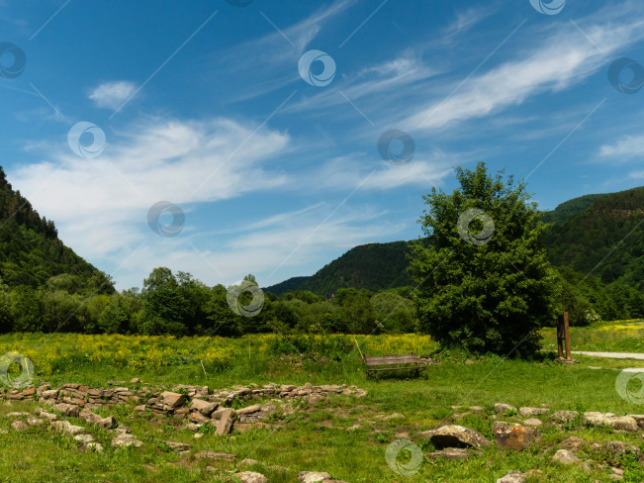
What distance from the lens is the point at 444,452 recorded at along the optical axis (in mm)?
8486

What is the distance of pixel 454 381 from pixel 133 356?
1711 cm

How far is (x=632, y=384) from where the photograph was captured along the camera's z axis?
16137 millimetres

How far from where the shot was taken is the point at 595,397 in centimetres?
1376

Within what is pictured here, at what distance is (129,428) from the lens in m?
11.3

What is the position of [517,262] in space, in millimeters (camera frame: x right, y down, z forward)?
(10288, 1139, 22766)

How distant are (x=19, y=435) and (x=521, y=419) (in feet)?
38.9

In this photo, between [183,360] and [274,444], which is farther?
[183,360]

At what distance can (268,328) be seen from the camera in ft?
203

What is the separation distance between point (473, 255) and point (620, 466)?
17.0m

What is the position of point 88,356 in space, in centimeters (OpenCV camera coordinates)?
(-1341, 663, 2358)

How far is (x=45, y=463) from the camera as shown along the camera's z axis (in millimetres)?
7983

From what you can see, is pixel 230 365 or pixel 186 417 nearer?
pixel 186 417

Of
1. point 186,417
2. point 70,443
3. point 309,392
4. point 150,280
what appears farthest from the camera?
point 150,280

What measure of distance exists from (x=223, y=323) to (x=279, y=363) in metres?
36.1

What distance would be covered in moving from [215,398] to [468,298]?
14.3 meters

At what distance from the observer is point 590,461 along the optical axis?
741cm

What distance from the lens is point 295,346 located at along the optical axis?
24.0 metres

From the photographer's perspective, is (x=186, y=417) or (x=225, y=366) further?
(x=225, y=366)

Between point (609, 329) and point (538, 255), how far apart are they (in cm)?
3482

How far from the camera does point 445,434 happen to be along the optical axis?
8.81 metres

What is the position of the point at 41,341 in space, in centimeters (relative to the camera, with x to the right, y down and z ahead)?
(-2654, 952, 3857)

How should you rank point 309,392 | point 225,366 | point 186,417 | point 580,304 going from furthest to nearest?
1. point 580,304
2. point 225,366
3. point 309,392
4. point 186,417
